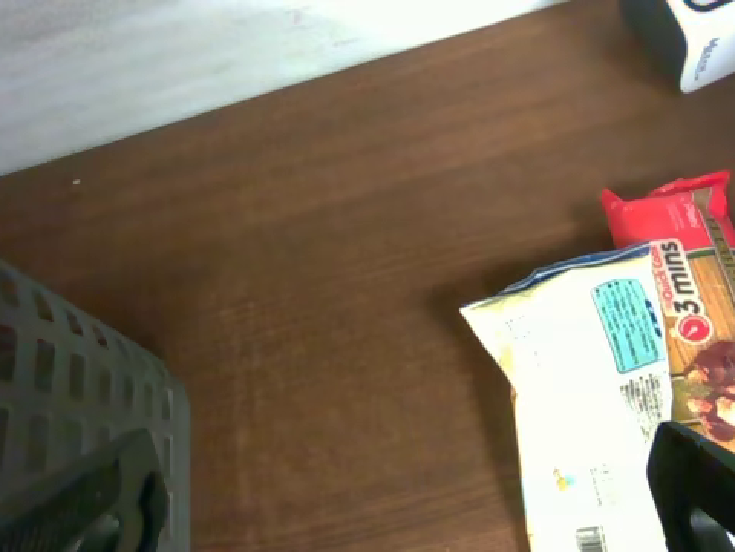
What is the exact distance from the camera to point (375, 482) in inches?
13.97

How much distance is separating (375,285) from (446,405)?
11.2 cm

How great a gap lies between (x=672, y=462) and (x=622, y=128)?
15.76 inches

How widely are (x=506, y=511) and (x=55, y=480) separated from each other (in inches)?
12.39

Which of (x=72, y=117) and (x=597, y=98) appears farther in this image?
(x=72, y=117)

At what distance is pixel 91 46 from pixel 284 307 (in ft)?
0.937

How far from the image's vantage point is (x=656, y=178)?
1.270ft

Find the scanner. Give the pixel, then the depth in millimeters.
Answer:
(705,37), 361 millimeters

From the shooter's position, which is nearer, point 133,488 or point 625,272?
point 133,488

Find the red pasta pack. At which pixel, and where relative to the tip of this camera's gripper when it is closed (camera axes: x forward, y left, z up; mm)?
[705, 331], offset (207, -211, -2)

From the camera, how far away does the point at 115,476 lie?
0.085m

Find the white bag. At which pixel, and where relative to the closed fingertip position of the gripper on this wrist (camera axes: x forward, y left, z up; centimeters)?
[599,400], offset (20.9, -14.1, -4.5)

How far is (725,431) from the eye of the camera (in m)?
0.282

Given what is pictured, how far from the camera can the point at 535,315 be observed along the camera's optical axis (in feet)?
1.074

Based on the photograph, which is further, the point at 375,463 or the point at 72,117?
the point at 72,117

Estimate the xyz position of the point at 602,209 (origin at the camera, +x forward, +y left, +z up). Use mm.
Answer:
(389, -191, 54)

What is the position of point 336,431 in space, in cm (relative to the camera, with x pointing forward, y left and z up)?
(37.5, 2.3, -11.6)

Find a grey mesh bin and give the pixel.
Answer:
(22, 400)

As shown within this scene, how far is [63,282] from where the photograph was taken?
0.488 metres

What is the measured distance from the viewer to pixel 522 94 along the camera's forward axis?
447 mm

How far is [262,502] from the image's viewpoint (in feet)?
1.211
